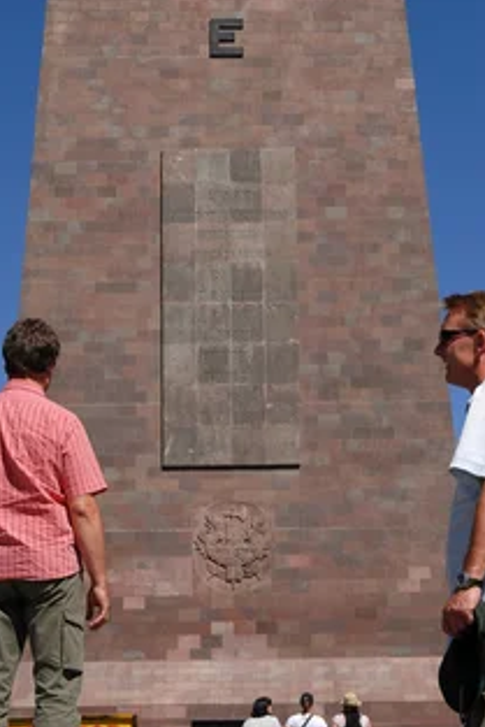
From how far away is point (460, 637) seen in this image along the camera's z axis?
5462mm

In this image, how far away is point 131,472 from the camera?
23957mm

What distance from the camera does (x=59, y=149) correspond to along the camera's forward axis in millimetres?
25053

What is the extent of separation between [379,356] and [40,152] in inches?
199

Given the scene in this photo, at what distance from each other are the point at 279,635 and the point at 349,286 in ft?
14.6

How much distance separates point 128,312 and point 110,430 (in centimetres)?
152

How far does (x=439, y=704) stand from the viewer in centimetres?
2233

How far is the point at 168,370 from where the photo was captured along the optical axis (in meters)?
24.2

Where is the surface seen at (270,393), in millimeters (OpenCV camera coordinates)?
(344, 372, 24160)

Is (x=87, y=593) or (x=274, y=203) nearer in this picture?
(x=87, y=593)

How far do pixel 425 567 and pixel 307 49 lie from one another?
690cm

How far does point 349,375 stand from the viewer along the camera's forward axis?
24.3m

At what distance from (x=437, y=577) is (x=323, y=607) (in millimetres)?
1423

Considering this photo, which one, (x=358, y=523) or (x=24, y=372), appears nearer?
(x=24, y=372)

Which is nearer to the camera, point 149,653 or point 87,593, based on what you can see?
point 87,593

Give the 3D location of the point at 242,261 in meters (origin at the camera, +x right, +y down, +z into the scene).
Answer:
(0.00, -1.28, 24.54)

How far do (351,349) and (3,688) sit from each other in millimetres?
18122

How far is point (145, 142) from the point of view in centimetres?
2497

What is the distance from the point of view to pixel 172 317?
24.3 m

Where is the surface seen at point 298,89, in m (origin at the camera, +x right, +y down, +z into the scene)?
(0.72, -3.53, 25.19)

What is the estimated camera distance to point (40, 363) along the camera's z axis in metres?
6.78
